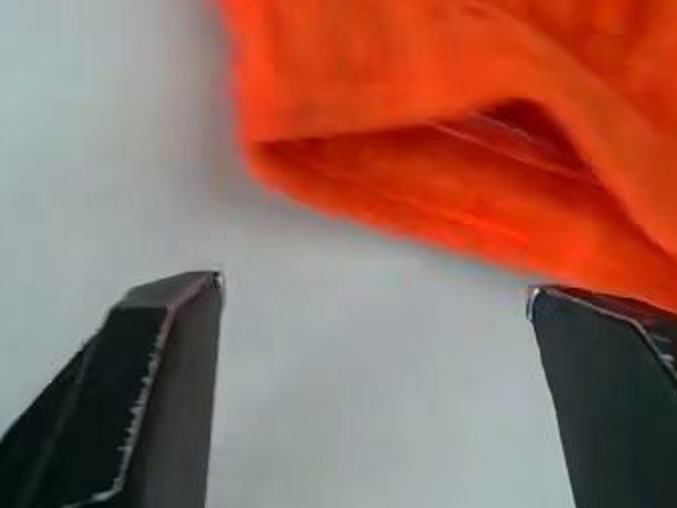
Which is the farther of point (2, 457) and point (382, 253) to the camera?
point (382, 253)

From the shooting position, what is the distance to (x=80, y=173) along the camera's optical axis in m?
0.14

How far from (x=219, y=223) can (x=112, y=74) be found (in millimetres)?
32

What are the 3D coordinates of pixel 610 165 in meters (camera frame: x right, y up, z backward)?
(0.054, 0.017, -0.155)

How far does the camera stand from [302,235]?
150 mm

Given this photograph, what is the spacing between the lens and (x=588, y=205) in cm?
16.2

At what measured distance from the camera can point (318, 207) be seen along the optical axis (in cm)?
14.6

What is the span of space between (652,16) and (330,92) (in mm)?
73

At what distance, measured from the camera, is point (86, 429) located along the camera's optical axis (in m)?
0.06

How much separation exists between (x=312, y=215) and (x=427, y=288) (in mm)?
29

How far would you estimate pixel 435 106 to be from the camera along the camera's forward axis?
13.9cm

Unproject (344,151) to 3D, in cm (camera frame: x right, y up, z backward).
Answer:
(0.1, 1.9, -14.4)

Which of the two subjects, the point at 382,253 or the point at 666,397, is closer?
the point at 666,397

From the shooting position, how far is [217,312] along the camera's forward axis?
0.364 ft

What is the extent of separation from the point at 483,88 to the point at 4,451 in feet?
0.34

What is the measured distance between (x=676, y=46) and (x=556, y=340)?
92 mm

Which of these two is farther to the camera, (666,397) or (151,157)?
(151,157)

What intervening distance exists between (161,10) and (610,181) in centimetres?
9.1

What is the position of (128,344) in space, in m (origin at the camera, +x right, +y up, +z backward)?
(-0.020, -0.008, -0.073)

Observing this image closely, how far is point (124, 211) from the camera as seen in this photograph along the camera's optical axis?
0.458 feet

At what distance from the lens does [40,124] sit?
13.4 cm
